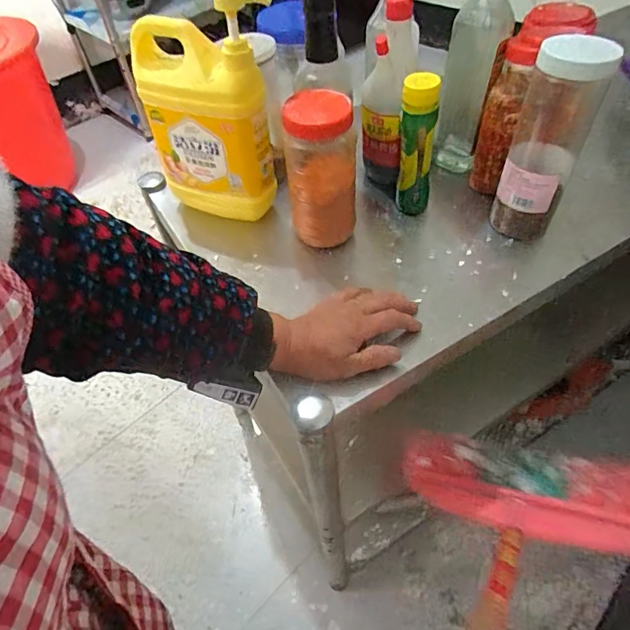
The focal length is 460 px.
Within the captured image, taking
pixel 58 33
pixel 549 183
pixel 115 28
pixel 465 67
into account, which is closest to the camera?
pixel 549 183

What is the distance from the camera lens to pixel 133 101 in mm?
2261

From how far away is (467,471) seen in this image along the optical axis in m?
0.576

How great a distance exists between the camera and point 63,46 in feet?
7.288

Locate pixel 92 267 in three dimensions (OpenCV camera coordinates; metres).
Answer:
(-0.144, -0.030, 0.298)

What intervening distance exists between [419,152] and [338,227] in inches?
5.02

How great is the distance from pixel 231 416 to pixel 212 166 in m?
0.855

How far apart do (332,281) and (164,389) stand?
37.16 inches

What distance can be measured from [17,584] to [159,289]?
203 mm

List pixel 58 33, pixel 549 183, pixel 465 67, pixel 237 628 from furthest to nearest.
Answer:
pixel 58 33, pixel 237 628, pixel 465 67, pixel 549 183

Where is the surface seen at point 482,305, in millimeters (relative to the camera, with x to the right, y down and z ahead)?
(180, -10, 495)

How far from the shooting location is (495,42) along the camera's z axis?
56.5cm

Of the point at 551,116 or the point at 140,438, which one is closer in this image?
the point at 551,116

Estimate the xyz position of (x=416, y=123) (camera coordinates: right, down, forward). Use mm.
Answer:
(115, -216, 520)

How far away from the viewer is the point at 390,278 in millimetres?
536

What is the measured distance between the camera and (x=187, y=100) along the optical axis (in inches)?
19.66

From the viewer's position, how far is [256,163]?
54.7cm

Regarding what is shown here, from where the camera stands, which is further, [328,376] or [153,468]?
[153,468]

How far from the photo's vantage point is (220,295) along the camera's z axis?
0.371 meters

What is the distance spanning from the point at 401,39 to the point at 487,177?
200 mm

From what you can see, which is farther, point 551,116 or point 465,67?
point 465,67

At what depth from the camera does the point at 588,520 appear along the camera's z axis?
0.489m

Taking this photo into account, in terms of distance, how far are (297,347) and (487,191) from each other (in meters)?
0.359
